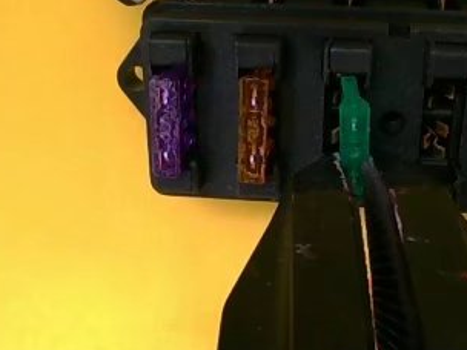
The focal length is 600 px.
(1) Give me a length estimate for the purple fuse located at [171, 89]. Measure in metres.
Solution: 0.020 metres.
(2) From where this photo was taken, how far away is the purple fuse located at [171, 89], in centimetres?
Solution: Approximately 10.5 centimetres.
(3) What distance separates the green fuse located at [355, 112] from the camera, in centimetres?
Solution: Roughly 10.2 centimetres.
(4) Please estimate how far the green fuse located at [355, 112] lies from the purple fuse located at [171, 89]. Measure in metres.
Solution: About 0.032 metres, straight-line.
